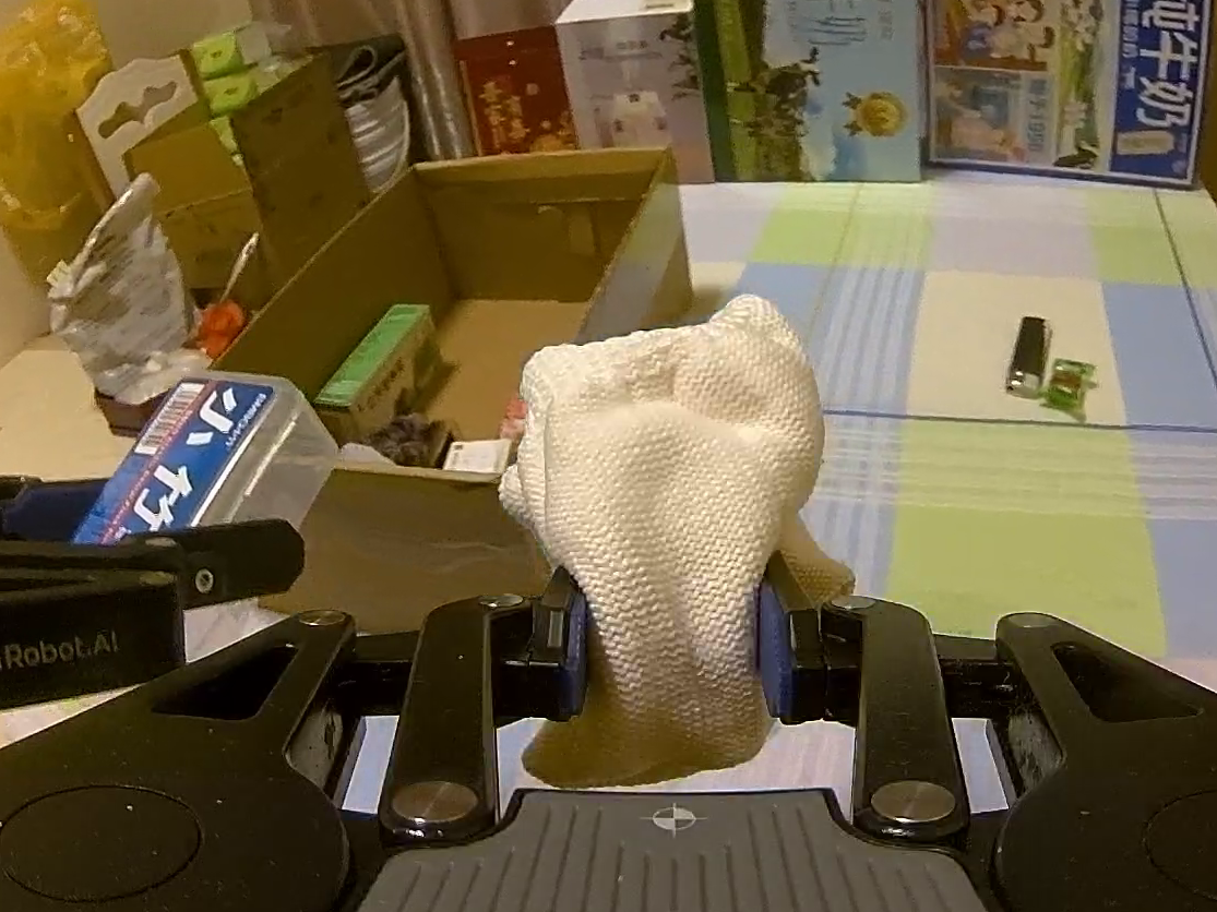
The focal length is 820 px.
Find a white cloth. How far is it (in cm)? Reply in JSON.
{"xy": [665, 465], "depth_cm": 13.0}
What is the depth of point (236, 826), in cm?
4.9
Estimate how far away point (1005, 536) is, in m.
0.415
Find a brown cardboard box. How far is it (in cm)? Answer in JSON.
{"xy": [544, 249], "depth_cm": 63.7}
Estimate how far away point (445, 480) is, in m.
0.315
